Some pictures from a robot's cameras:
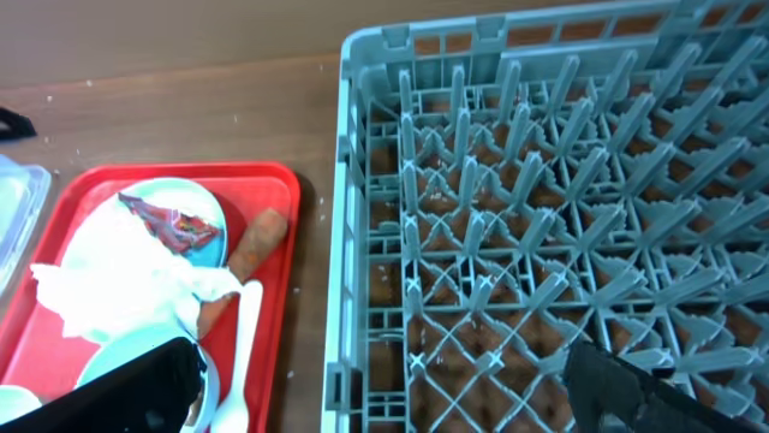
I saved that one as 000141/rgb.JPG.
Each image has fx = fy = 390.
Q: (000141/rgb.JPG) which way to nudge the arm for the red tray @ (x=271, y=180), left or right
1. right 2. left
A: 2.
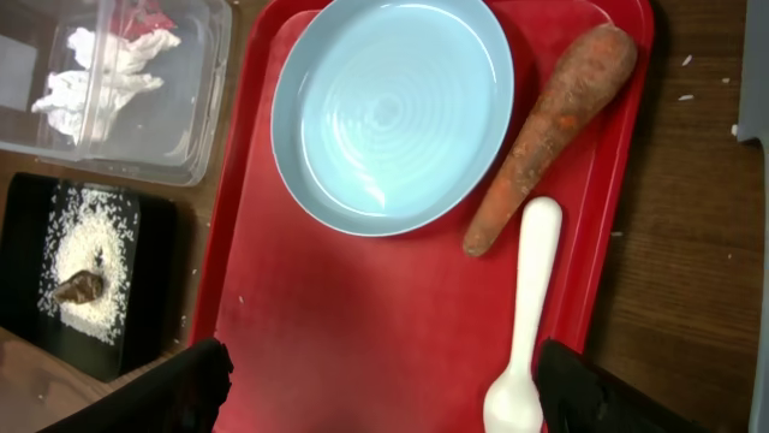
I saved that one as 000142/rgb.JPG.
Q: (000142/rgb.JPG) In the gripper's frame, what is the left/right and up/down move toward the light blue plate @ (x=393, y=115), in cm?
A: Right: 0.8 cm, then up: 2.0 cm
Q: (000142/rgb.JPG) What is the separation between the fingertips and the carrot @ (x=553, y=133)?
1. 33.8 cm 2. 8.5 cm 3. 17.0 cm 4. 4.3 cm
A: 3.
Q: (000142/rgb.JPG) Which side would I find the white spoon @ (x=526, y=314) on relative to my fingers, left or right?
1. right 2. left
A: 1.
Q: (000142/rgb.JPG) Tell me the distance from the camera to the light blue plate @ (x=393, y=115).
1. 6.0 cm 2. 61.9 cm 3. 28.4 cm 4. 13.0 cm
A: 3.
